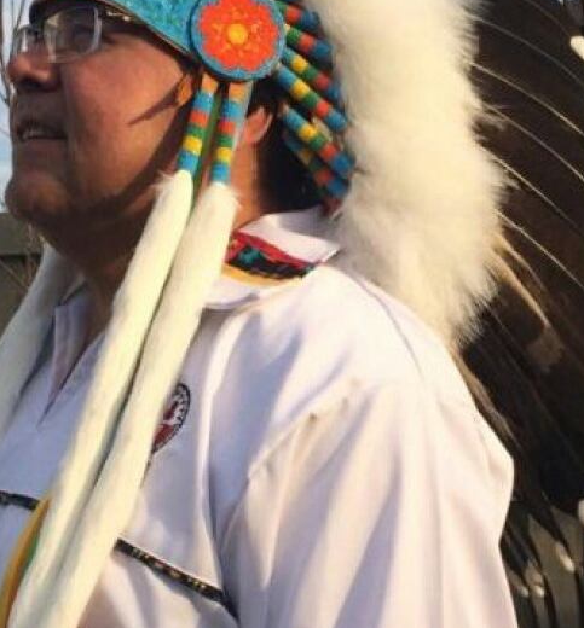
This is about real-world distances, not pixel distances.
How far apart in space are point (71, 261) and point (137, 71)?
32cm

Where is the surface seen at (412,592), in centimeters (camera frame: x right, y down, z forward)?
(13, 29, 120)

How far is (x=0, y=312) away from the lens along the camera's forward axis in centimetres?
415

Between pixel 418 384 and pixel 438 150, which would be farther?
pixel 438 150

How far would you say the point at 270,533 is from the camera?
4.07 ft

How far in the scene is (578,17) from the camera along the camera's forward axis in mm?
2126

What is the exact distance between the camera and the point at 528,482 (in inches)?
70.4

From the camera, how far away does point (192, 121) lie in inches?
61.0

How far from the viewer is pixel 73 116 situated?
60.7 inches

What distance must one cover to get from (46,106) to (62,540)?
61 cm

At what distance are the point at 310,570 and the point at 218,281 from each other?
41 centimetres

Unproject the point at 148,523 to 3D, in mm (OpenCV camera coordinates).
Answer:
(-165, 241, 1316)

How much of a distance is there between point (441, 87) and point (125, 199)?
1.53ft

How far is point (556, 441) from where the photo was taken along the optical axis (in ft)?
5.84

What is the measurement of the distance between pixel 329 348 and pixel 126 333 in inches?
10.5

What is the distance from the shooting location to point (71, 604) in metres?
1.24

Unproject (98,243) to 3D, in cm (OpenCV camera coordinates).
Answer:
(-28, -10, 164)

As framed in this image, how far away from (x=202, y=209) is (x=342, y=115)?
28 cm

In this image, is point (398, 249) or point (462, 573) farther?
point (398, 249)

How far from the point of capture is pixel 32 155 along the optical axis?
1.58 m

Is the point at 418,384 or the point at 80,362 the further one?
the point at 80,362
